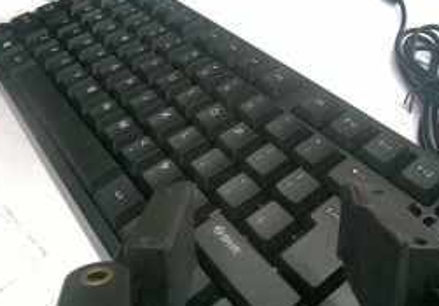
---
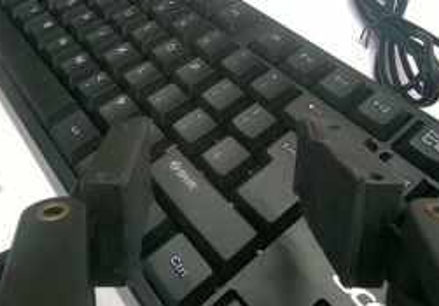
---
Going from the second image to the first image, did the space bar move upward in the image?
no
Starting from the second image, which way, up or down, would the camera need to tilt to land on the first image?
up
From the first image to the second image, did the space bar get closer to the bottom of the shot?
no
